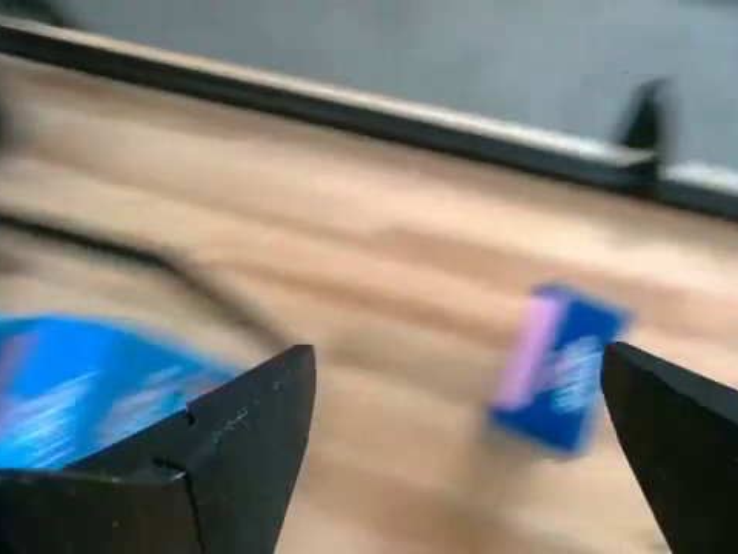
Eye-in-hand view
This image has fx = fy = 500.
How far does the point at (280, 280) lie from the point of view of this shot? It's about 38.8 cm away.
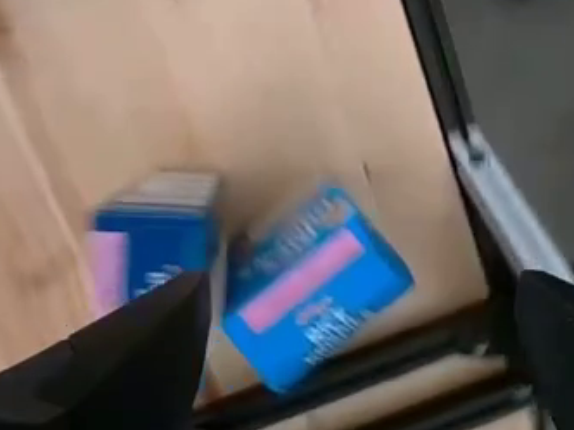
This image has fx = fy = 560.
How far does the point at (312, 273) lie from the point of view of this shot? It's about 22.1 cm away.
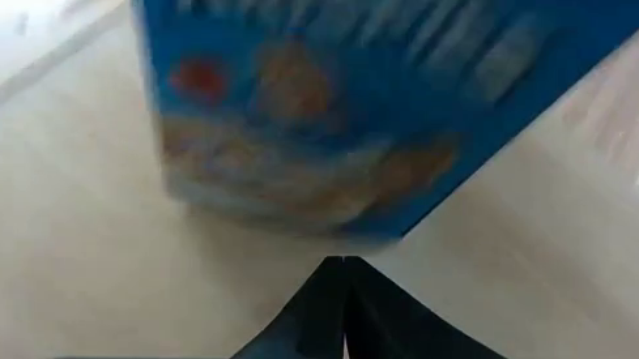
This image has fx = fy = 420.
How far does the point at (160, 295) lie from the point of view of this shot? It's about 12.2 cm away.
